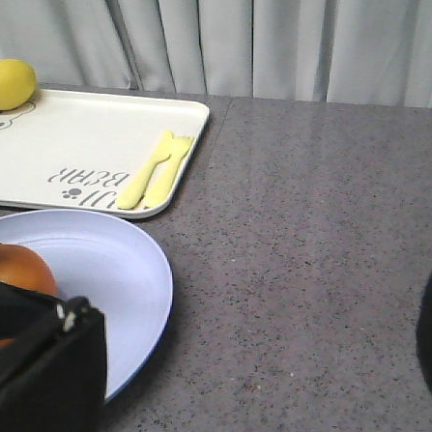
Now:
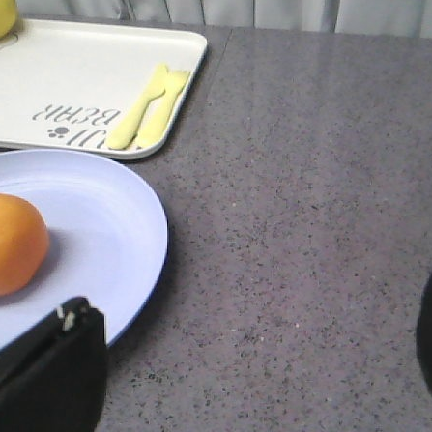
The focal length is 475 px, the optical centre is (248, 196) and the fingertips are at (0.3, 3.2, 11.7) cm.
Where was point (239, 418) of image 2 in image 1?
out of view
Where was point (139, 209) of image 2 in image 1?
[145, 264]
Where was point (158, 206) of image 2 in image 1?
[164, 261]
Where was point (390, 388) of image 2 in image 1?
out of view
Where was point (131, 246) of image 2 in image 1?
[138, 300]
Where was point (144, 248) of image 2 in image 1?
[150, 301]
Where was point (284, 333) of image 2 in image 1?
[280, 382]
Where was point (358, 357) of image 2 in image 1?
[348, 404]
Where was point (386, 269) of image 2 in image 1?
[373, 321]
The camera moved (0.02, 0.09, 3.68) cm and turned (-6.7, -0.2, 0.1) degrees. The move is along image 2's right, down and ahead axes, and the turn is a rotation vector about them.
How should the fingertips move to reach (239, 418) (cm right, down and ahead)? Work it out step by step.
In image 1: out of view, so can't triangulate
Estimated depth ~ 27.2 cm
Right of the camera = (x - centre x) * depth / focal length = (239 - 248) * 27.2 / 475 = -0.5 cm
Down from the camera = (y - centre y) * depth / focal length = (418 - 196) * 27.2 / 475 = 12.7 cm
From the fingertips = (right, down, depth) - fingertips = (-0.5, 12.7, 27.2) - (0.3, 3.2, 11.7) = (-0.8, 9.5, 15.5) cm
Between the fingers? no
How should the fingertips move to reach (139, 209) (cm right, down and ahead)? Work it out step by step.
In image 1: (145, 264)
Lens distortion: small
Without the rotation = (145, 264) rotated by (6.7, 0.2, -0.1) degrees = (148, 208)
Shift in x = 148 - 139 = 9 px, too small to triangulate
Estimated depth ~ 36.8 cm
Right of the camera = (x - centre x) * depth / focal length = (139 - 248) * 36.8 / 475 = -8.4 cm
Down from the camera = (y - centre y) * depth / focal length = (209 - 196) * 36.8 / 475 = 1.0 cm
From the fingertips = (right, down, depth) - fingertips = (-8.4, 1.0, 36.8) - (0.3, 3.2, 11.7) = (-8.7, -2.2, 25.1) cm
Between the fingers? no
